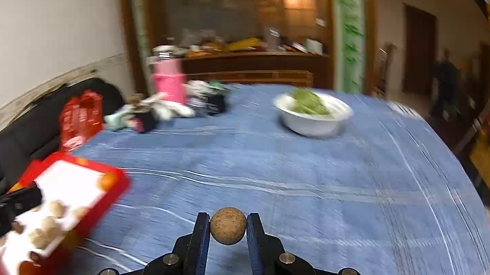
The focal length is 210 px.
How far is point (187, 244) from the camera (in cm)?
9.2
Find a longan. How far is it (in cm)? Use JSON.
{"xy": [228, 226], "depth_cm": 11.2}
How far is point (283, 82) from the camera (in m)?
1.108
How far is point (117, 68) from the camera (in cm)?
154.8
